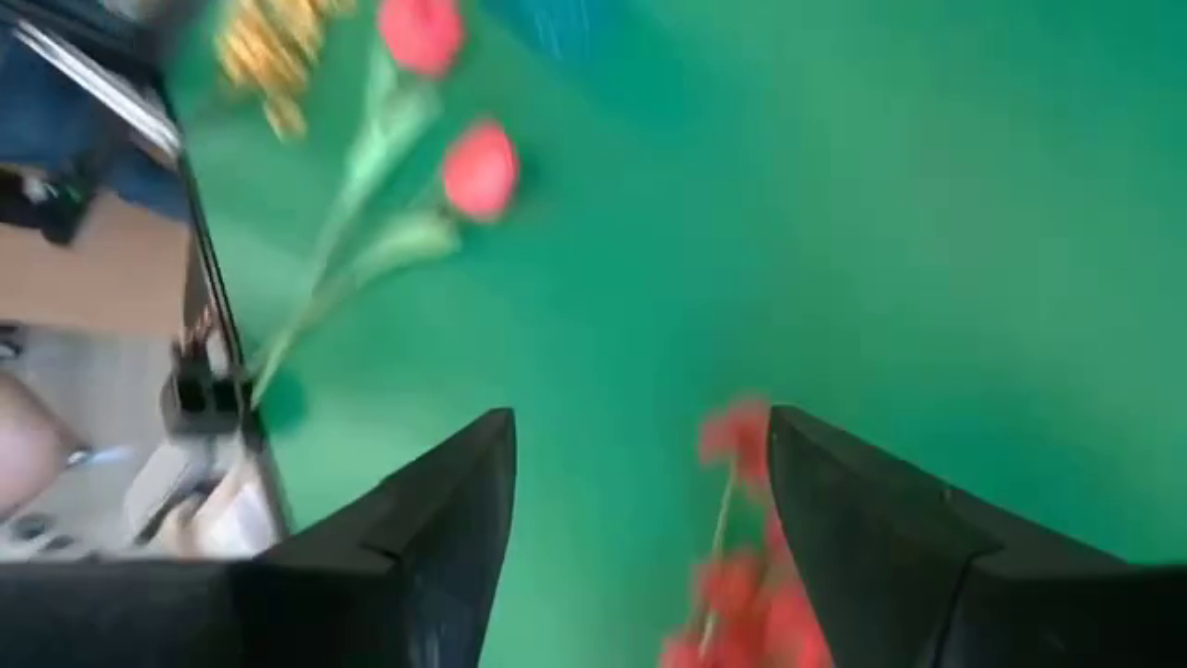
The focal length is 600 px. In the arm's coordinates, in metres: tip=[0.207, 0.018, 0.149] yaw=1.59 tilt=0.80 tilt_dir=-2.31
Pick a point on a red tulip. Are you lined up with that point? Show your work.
Red tulip: at (479, 173)
Spot straight below the gripper: (851, 430)
Gap right in the image ≈ -0.170 m
Gap up in the image ≈ 0.133 m
Image right, in the arm's axes = (cos(yaw), sin(yaw)) = (cos(1.59), sin(1.59)) = (-0.019, 1.000)
Image up, in the arm's axes = (-sin(yaw), cos(yaw)) = (-1.000, -0.019)
Move = gap right × image right + gap up × image up = -0.170 × (-0.019, 1.000) + 0.133 × (-1.000, -0.019) = (-0.130, -0.173) m
Target = tip + move = (0.207, 0.018) + (-0.130, -0.173) = (0.077, -0.155) m
Length of the move = √((-0.130)² + (-0.173)²) = 0.216 m
Lined up (within 0.02 m)? 0.216 ≥ 0.02, so no
